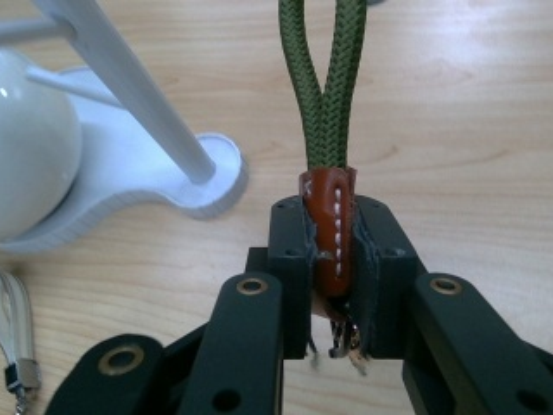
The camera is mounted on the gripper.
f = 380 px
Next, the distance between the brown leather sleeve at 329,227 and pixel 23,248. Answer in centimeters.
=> 27.2
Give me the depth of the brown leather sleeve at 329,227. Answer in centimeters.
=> 8.9
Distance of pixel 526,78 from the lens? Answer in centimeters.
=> 23.7
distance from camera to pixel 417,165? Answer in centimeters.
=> 23.2
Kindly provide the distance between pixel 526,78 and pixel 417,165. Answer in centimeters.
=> 9.6
